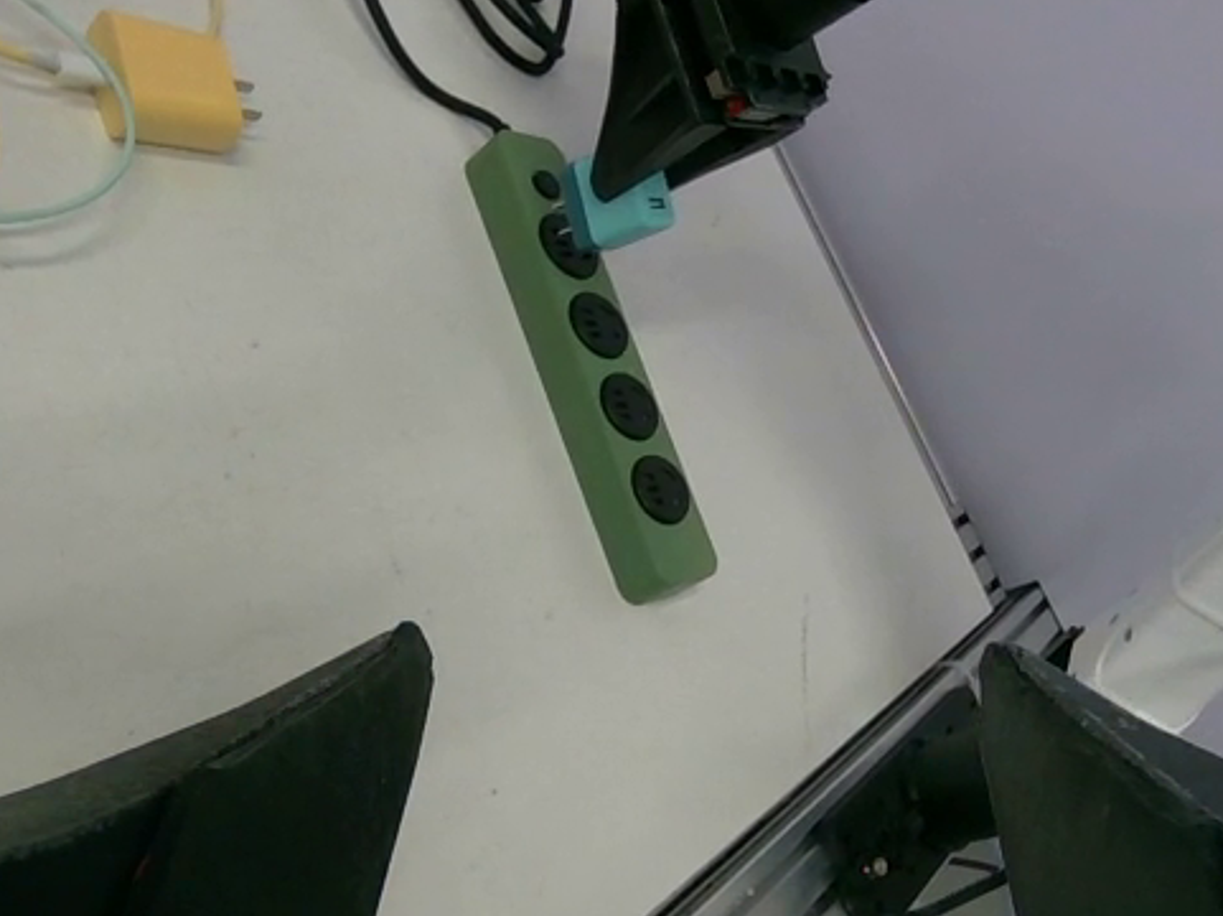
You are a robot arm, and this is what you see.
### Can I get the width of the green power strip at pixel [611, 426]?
approx. 52 mm

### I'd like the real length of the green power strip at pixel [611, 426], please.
approx. 249 mm

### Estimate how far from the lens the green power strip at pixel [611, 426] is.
approx. 486 mm

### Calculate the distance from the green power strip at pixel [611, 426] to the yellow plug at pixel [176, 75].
approx. 225 mm

